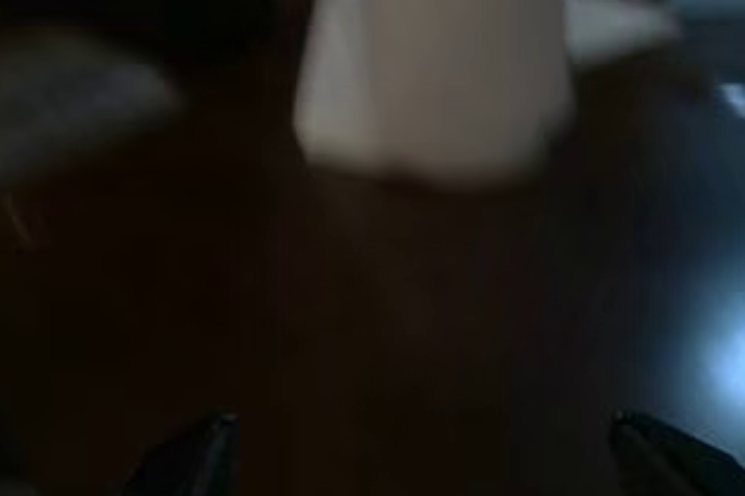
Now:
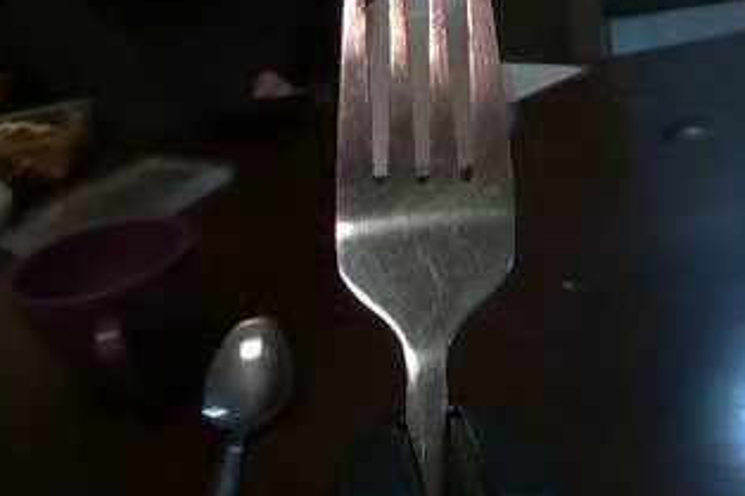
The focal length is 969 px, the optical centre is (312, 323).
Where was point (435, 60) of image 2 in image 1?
moved
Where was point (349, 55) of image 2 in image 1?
moved
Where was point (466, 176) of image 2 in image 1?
moved
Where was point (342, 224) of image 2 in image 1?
moved
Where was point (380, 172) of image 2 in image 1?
moved
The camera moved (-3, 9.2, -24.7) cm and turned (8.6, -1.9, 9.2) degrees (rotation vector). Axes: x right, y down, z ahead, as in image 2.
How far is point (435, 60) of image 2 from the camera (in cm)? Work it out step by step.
In image 1: it moved, so can't triangulate
Depth by eye: about 13.3 cm
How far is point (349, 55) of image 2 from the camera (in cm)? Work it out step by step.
In image 1: it moved, so can't triangulate
Depth by eye: about 13.7 cm
